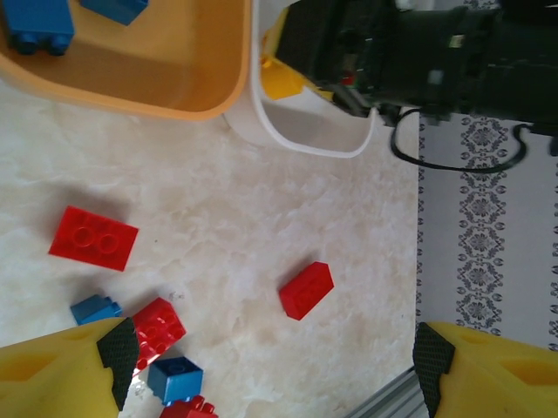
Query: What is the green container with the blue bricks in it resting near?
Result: The container with the blue bricks is orange, not green, and it is next to a white container.
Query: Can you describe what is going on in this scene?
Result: A camera on a gripper looks down at a pale, mottled surface with red and blue toy bricks scattered on it. At the top are an orange container holding blue bricks and a white container, with a dark robotic arm or gripper reaching over the white one. A strip with a dark ornate pattern runs along the right side.
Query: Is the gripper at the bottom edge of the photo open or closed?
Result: It is open.
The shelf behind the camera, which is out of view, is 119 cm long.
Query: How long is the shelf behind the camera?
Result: The shelf behind the camera is 119 cm long.
Query: If you want to line up with the loose red lego near (305, 290), is it a left or a right move? Use a full sentence.
Result: To reach the loose red lego near (305, 290), the hand has to go right.
